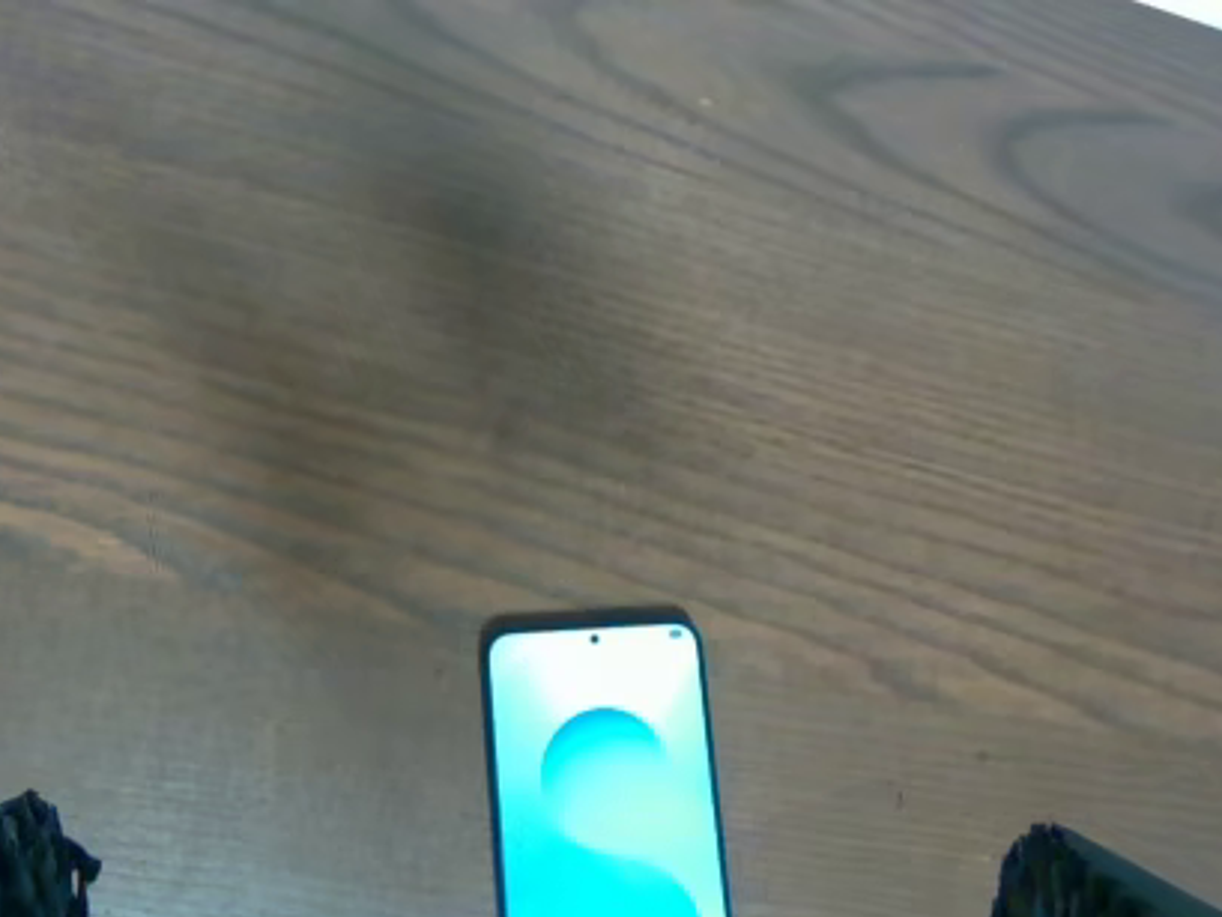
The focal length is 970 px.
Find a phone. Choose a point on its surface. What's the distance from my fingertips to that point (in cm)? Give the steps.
Where the fingertips would meet: at (526, 882), depth ~ 9.5 cm
Phone: at (605, 802), depth ~ 31.2 cm
Forward = object depth - fingertip depth = 31.2 - 9.5 = 21.7 cm
Right of the fingertips ~ 2.3 cm
Down from the fingertips ~ 5.1 cm
Distance = sqrt(forward**2 + right**2 + down**2) = sqrt(21.7**2 + 2.3**2 + 5.1**2) = 22.4 cm
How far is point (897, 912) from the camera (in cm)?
33.6
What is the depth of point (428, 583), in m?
0.323
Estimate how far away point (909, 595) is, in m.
0.364
